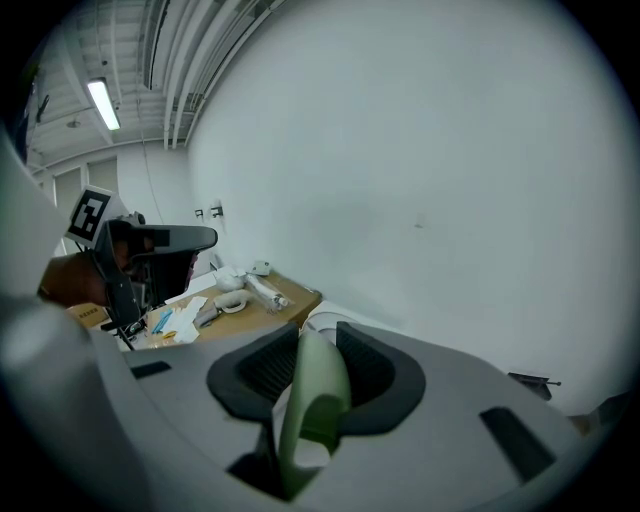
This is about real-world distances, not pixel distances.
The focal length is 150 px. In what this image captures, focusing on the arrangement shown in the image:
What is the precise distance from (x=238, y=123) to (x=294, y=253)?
1.05 metres

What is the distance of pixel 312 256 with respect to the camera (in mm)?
721

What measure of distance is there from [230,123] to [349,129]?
112.0 centimetres

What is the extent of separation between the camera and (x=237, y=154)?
916 mm

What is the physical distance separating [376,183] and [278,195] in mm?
508

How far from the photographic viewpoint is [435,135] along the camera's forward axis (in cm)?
29.3

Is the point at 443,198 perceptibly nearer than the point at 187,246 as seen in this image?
No

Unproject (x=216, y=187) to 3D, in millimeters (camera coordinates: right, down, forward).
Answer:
(-1067, -671, 1324)

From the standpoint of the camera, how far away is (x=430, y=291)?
42.6 cm

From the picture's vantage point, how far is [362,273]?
576 millimetres

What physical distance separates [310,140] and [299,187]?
20.8cm

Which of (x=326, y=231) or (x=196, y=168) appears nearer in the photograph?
(x=326, y=231)

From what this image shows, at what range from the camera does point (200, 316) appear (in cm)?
58.2

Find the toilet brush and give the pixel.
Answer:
(312,400)

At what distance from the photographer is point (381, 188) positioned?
1.450ft

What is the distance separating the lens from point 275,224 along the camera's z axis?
837mm

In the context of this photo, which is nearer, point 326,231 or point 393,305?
point 393,305

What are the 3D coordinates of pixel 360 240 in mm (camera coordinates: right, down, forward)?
(151, -43, 542)
